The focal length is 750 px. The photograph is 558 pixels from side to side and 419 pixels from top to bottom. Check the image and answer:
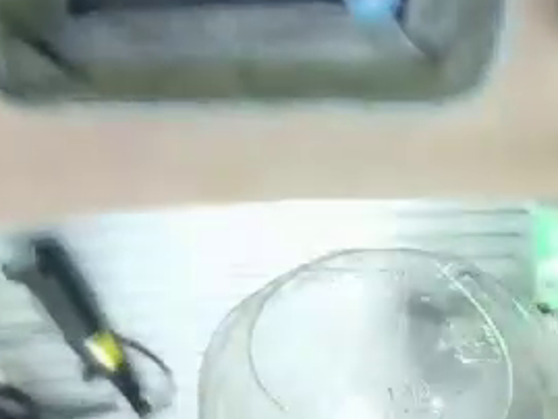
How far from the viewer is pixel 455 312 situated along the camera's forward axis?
107 mm

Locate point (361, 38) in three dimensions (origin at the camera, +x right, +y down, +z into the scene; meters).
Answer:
(0.051, -0.108, 0.465)

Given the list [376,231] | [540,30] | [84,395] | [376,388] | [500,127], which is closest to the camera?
[376,388]

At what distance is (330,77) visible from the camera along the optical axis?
0.45 metres

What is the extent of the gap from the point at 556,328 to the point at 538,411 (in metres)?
0.75

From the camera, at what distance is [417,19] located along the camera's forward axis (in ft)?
1.50

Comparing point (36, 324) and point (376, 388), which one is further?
point (36, 324)

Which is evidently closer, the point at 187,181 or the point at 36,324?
the point at 187,181

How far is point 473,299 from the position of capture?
109 millimetres

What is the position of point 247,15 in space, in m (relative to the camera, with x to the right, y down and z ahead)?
(-0.020, -0.120, 0.455)

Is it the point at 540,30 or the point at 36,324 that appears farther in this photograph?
the point at 36,324

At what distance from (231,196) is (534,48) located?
9.28 inches

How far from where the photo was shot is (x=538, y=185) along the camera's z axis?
0.56 m

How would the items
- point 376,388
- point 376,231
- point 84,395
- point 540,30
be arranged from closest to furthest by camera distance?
point 376,388 → point 540,30 → point 376,231 → point 84,395

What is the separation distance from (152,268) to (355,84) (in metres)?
0.39

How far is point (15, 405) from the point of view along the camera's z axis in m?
0.80

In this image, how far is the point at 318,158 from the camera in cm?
52.8

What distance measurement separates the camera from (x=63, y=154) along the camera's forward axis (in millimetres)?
507

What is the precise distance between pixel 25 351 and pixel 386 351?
29.63 inches

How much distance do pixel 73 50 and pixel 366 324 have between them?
38.6 cm

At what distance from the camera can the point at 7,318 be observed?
754 millimetres

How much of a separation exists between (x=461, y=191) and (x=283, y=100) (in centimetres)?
20.3

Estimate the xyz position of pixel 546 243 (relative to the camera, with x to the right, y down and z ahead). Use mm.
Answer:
(286, 33, 772)
